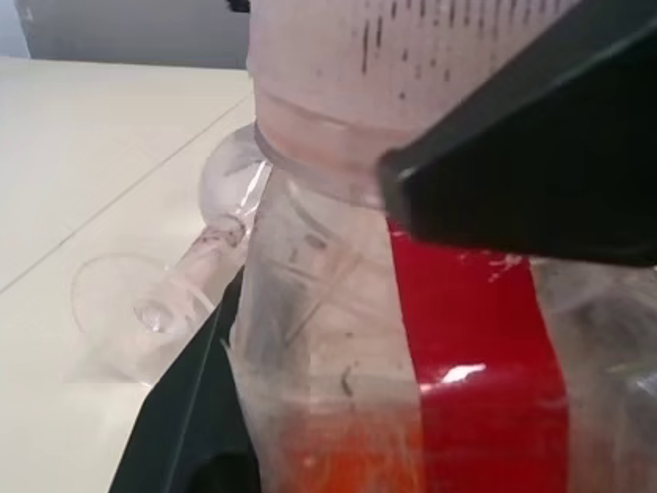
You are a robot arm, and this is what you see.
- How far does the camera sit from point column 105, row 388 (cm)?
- It's roughly 26.5 centimetres from the lens.
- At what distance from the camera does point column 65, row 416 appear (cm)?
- I'd estimate 25.3 centimetres.
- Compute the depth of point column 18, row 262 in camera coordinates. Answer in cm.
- 35.5 centimetres.
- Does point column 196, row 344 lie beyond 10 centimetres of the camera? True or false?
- false
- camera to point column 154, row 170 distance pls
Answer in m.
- Roughly 0.454 metres from the viewpoint.
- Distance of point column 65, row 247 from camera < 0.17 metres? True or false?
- false
